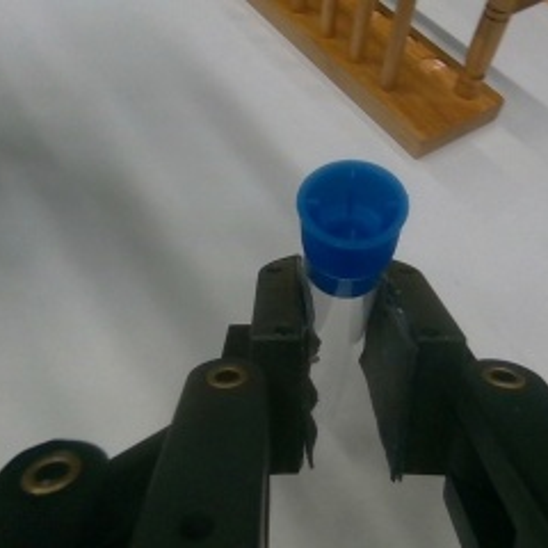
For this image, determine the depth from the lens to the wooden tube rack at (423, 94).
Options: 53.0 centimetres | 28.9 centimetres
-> 28.9 centimetres
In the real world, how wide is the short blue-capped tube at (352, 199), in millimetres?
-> 13 millimetres.
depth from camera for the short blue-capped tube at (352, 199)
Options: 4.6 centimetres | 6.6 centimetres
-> 6.6 centimetres
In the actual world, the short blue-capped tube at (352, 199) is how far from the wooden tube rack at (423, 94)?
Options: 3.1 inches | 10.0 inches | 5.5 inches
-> 10.0 inches
